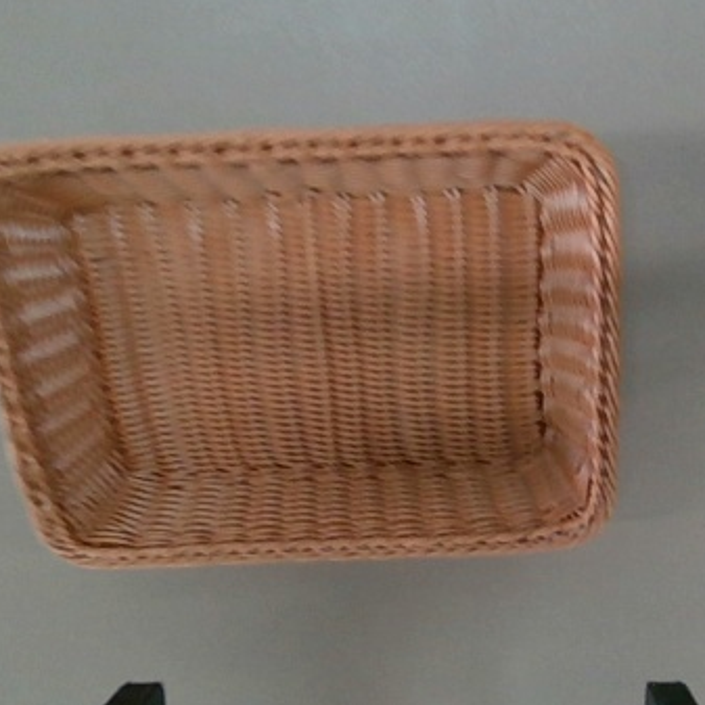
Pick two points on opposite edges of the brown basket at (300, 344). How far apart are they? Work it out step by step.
Real span ≈ 24.1 cm
Opposite edges: (282, 132), (299, 558)
Apparent span = √((299 − 282)² + (558 − 132)²) = 426 px
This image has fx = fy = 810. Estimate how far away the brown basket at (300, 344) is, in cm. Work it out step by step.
Depth = focal length × real span ÷ apparent span = 810 × 24.1 ÷ 426 = 45.8 cm
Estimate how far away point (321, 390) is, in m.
0.507
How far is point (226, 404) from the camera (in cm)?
50.9
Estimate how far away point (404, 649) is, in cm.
57.5
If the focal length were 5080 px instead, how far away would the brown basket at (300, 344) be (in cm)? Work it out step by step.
Depth = focal length × real span ÷ apparent span = 5080 × 24.1 ÷ 426 = 287.4 cm
